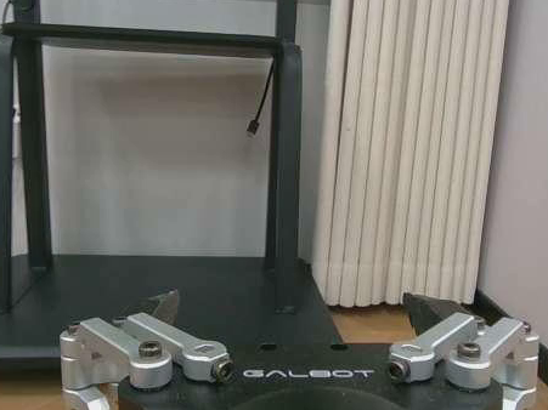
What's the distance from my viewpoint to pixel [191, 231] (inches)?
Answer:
47in.
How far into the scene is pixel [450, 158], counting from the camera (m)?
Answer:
1.02m.
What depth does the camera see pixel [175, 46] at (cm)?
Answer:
85cm.
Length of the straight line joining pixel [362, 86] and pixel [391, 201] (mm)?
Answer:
260mm.
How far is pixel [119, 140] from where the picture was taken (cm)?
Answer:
112cm.
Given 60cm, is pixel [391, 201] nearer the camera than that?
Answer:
No.
